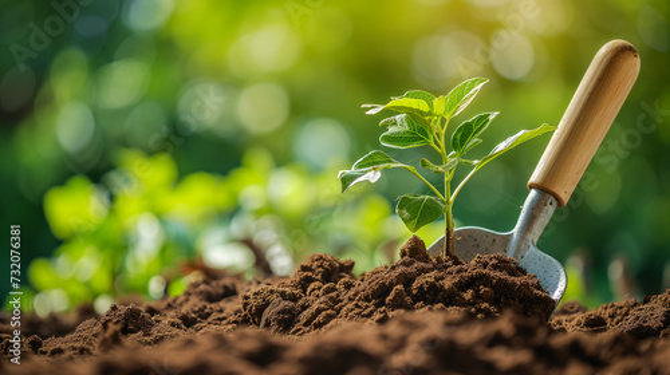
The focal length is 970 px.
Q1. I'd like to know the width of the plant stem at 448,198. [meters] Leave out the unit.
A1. 0.005

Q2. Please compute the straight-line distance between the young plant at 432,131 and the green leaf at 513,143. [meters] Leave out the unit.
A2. 0.062

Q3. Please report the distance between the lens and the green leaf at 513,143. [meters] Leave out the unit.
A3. 0.682

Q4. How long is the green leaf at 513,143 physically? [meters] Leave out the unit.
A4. 0.062

